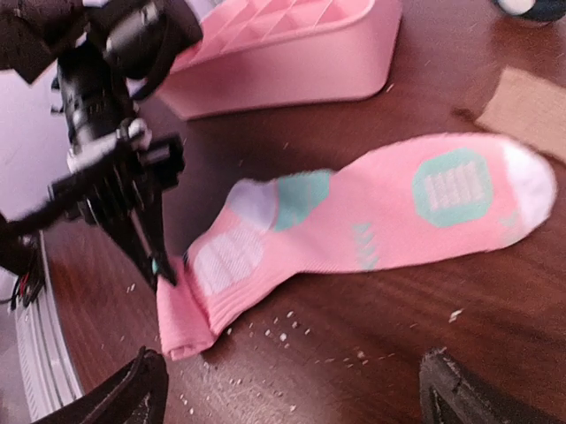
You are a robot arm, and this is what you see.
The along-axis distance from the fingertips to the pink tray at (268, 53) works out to twenty-one centimetres.
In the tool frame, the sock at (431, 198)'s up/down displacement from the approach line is three centimetres up.
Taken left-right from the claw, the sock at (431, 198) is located eight centimetres to the right.
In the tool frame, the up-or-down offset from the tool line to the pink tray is twelve centimetres up.
